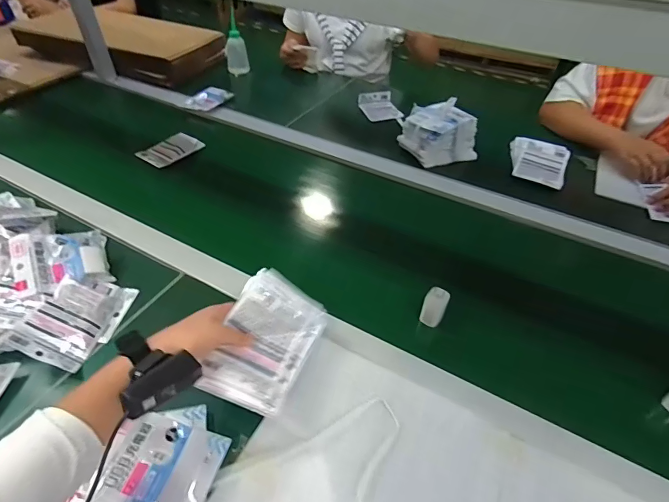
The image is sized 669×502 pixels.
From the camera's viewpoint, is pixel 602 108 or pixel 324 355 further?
pixel 602 108

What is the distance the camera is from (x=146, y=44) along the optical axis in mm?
1182

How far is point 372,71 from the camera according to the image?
1.428m

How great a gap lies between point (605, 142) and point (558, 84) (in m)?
0.215

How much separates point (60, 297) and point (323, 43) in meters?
1.155

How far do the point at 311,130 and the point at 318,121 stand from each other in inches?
1.54

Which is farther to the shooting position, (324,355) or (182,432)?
(324,355)

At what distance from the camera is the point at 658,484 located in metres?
0.427

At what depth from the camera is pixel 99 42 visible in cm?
112.8

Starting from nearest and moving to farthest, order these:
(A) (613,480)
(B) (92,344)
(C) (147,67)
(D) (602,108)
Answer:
(A) (613,480) → (B) (92,344) → (D) (602,108) → (C) (147,67)

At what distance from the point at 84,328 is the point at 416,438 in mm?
472

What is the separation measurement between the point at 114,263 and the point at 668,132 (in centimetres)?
124.9

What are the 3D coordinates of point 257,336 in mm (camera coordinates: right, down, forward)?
(-97, 107, 498)

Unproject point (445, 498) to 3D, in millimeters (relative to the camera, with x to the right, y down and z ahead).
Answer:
(122, 272, 442)

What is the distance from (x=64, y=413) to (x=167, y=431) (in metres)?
0.151

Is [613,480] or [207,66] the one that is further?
[207,66]

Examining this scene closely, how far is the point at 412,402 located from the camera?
0.508 m

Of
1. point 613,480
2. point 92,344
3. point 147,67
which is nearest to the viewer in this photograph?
point 613,480

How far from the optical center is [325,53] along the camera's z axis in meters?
1.366

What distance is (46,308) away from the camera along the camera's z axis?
0.554 meters

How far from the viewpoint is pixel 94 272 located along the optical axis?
2.047ft

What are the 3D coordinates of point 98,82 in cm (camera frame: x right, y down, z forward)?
(-73.2, -52.2, 122.1)

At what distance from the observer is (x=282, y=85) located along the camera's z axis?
130.6 centimetres
